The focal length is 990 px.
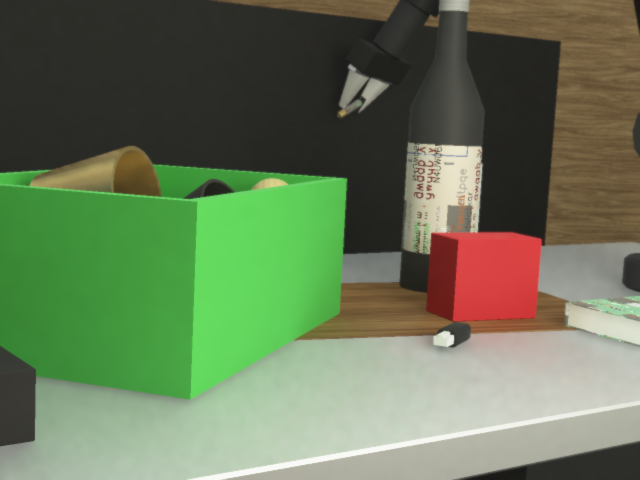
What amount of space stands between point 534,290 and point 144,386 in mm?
421

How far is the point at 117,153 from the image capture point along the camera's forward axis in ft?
2.25

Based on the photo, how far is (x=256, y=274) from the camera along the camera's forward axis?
68.2cm

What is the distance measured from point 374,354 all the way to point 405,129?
840mm

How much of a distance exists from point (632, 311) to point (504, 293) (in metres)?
0.11

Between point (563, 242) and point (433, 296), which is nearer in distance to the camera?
point (433, 296)

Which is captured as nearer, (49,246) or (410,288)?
(49,246)

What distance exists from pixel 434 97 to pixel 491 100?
66.3 cm

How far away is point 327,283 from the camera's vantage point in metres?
0.84

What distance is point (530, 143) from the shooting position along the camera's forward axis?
5.524 feet

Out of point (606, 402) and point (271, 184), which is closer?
point (606, 402)

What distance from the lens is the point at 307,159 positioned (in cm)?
144.4

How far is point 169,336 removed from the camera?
0.60 metres

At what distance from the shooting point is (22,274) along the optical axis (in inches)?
24.68

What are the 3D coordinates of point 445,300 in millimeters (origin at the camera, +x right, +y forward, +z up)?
(111, 878, -54)

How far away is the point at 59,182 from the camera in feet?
2.28

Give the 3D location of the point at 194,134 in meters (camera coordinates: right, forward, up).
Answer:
(-0.170, 1.341, 0.143)
